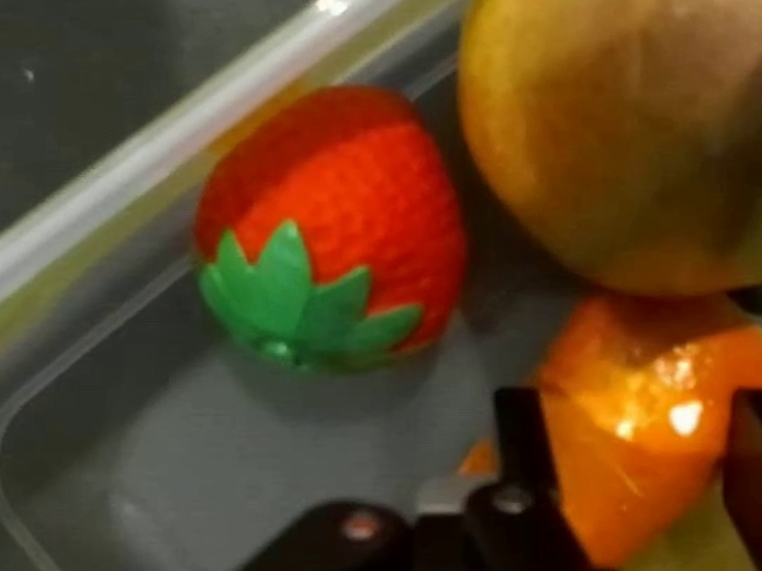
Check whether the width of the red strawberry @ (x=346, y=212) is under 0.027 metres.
No.
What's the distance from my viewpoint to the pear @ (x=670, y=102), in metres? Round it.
0.13 metres.
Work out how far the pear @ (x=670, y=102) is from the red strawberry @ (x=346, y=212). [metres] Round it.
0.05 metres.
